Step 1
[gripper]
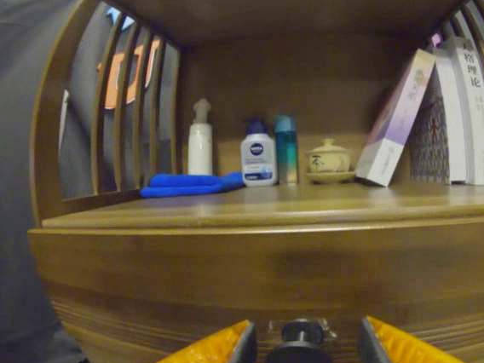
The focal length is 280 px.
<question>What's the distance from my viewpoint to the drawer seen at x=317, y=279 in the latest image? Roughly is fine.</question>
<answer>6 inches.</answer>
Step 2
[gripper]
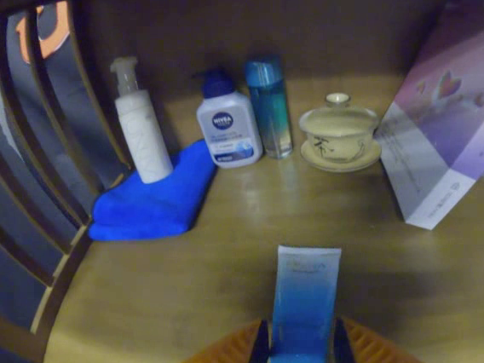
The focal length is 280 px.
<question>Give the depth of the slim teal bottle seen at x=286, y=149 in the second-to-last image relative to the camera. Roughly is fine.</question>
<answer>19 inches.</answer>
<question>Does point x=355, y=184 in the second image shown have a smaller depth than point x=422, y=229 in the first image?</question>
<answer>No.</answer>
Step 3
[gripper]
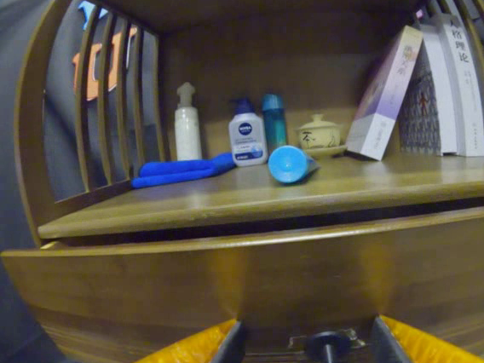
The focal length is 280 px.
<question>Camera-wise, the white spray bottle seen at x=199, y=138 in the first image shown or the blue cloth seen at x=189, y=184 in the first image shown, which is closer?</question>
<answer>The blue cloth.</answer>
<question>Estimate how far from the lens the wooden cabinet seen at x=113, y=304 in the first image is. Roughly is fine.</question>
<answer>7 inches.</answer>
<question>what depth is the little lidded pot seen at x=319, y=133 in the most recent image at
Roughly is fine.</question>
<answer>16 inches.</answer>
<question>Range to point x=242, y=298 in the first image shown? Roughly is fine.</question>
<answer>6 inches.</answer>
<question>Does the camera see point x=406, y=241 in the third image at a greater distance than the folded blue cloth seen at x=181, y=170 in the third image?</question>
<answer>No.</answer>
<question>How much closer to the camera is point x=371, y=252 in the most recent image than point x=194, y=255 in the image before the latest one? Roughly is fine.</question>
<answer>4 inches.</answer>
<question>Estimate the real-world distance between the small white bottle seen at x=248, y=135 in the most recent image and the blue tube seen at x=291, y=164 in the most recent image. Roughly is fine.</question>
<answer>11 inches.</answer>
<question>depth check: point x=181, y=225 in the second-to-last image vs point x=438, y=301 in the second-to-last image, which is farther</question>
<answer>Point x=181, y=225 in the second-to-last image.</answer>
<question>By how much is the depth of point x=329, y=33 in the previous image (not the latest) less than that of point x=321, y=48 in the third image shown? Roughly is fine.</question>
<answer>9 inches.</answer>
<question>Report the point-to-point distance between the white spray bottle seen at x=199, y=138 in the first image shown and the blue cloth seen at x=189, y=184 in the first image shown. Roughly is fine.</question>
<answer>5 inches.</answer>
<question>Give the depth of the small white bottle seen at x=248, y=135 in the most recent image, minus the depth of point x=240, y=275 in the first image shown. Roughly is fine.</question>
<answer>12 inches.</answer>
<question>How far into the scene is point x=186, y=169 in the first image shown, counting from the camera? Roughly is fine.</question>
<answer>22 inches.</answer>
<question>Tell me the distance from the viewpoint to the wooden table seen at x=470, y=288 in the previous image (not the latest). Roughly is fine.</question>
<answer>5 inches.</answer>
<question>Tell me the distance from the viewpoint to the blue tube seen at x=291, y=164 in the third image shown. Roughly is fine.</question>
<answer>8 inches.</answer>
